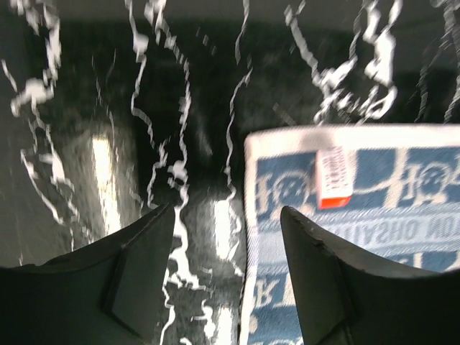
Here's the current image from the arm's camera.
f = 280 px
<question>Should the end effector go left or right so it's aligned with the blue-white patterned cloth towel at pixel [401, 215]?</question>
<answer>right</answer>
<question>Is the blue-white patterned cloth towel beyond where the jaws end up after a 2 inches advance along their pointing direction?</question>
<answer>no</answer>
